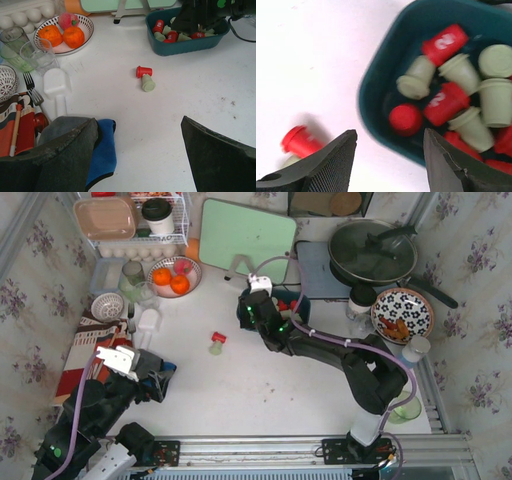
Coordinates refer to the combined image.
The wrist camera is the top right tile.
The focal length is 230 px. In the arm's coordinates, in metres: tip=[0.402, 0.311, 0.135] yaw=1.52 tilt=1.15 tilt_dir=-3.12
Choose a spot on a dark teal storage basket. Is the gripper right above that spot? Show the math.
Dark teal storage basket: at (379, 72)
Spot straight below the gripper: (393, 145)
Gap right in the picture ≈ -0.016 m
Gap up in the picture ≈ 0.074 m
Picture right, in the arm's axes = (cos(yaw), sin(yaw)) = (cos(1.52), sin(1.52)) = (0.051, 0.999)
Picture up, in the arm's axes = (-sin(yaw), cos(yaw)) = (-0.999, 0.051)
Move = gap right × picture right + gap up × picture up = -0.016 × (0.051, 0.999) + 0.074 × (-0.999, 0.051) = (-0.075, -0.012) m
New position = tip + move = (0.402, 0.311) + (-0.075, -0.012) = (0.327, 0.299) m
Length of the move = √((-0.075)² + (-0.012)²) = 0.076 m
Lined up (within 0.02 m)? 0.076 ≥ 0.02, so no
